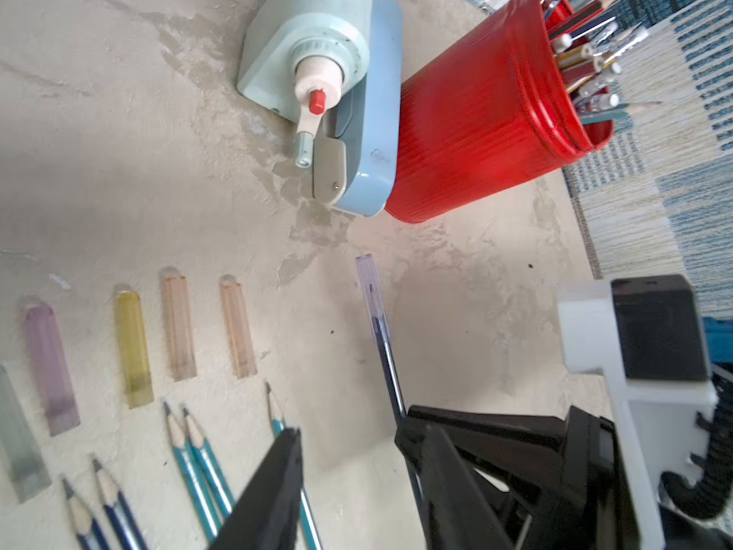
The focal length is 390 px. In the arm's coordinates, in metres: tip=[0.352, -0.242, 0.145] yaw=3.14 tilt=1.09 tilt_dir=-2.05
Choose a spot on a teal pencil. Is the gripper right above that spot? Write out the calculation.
Teal pencil: pixel (310, 530)
Where the gripper would land: (367, 448)
Gap right in the picture ≈ 0.066 m, after correcting for the viewing angle (in raw pixels, the point is left of the landing spot)
Gap up in the picture ≈ -0.043 m
Picture right, in the arm's axes = (cos(yaw), sin(yaw)) = (cos(3.14), sin(3.14)) = (-1.000, 0.002)
Picture up, in the arm's axes = (-sin(yaw), cos(yaw)) = (-0.002, -1.000)
Move = gap right * picture right + gap up * picture up = 0.066 * (-1.000, 0.002) + (-0.043) * (-0.002, -1.000) = (-0.066, 0.043) m
Target = tip + move = (0.352, -0.242) + (-0.066, 0.043) = (0.286, -0.199) m
Distance to move = sqrt((-0.066)^2 + 0.043^2) = 0.079 m
Lined up (within 0.02 m)? 0.079 >= 0.02, so no
